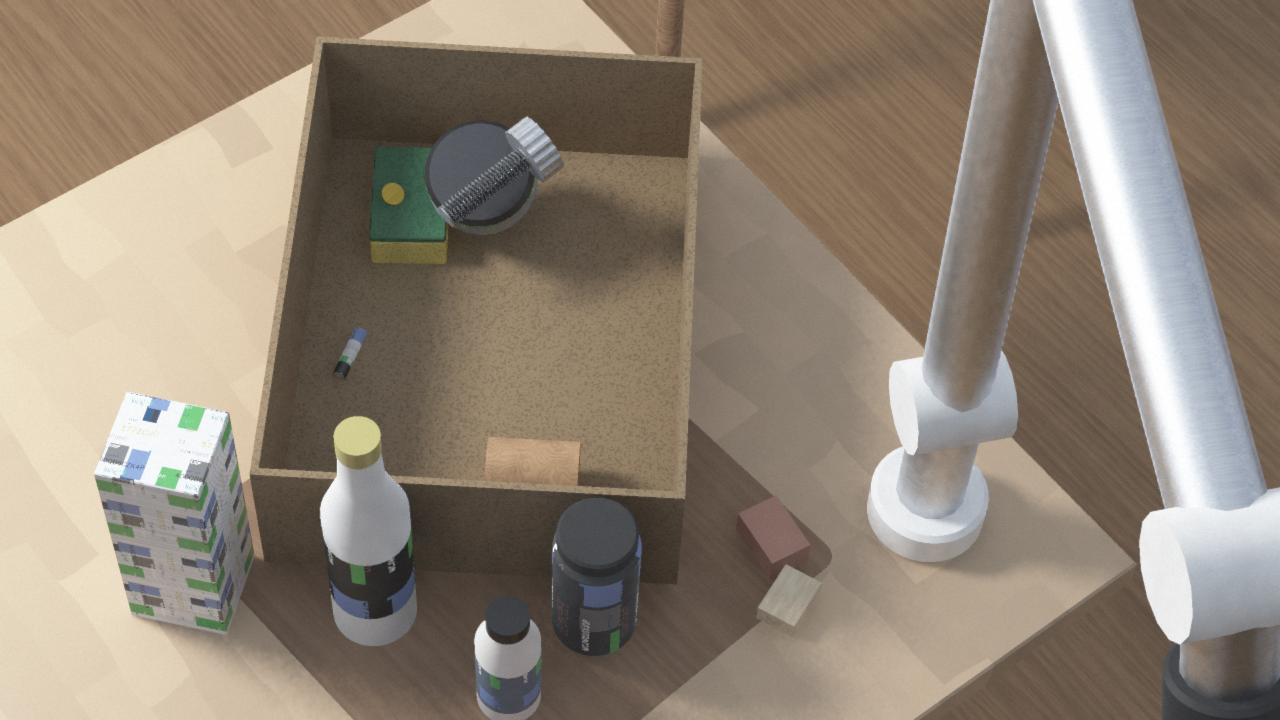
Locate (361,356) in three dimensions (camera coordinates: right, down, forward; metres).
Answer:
(-0.213, -0.003, 1.958)

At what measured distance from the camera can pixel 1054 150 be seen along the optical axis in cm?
291.8

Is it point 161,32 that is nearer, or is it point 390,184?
point 390,184

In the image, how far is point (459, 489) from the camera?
1.76 metres

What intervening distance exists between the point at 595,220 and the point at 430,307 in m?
0.15

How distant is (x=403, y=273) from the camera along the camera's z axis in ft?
6.57

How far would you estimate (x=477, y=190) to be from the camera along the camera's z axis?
192.5cm

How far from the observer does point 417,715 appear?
179.2 cm

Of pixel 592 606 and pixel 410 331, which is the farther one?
pixel 410 331

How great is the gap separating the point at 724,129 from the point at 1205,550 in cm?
173.5

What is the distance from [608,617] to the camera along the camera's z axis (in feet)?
5.82

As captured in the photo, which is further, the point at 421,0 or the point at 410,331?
the point at 421,0

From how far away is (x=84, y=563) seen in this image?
185.1cm

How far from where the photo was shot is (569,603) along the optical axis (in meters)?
1.76

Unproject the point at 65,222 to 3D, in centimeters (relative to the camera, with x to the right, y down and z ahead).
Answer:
(-45.5, -10.9, 202.4)

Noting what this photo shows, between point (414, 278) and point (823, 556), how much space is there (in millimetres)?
394

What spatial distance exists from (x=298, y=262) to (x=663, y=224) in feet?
1.00

